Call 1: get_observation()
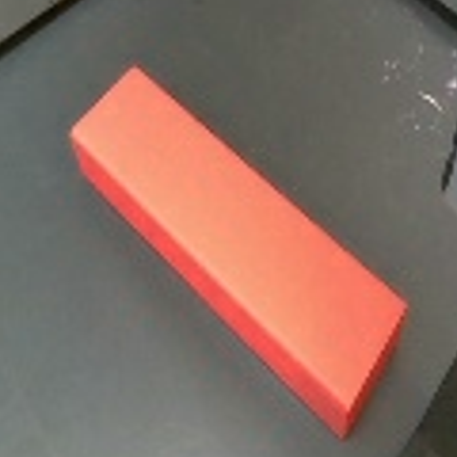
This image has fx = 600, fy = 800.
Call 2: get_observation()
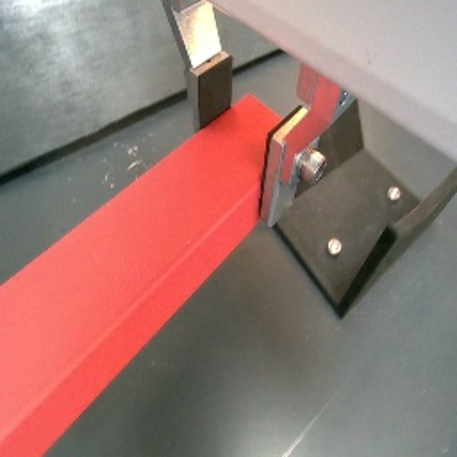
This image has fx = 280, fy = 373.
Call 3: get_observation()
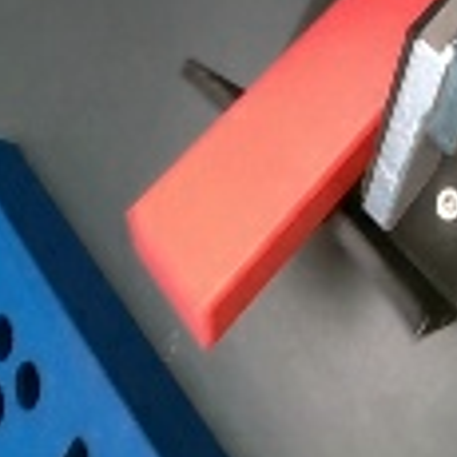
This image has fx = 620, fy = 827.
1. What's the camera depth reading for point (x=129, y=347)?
324 millimetres
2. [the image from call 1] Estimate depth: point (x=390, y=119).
290 millimetres
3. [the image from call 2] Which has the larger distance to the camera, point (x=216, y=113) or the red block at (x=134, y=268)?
point (x=216, y=113)
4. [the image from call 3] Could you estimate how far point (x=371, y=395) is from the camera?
288 millimetres
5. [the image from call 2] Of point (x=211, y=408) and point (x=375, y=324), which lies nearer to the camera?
point (x=211, y=408)
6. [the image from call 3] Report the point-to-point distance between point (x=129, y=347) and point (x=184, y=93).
106 millimetres
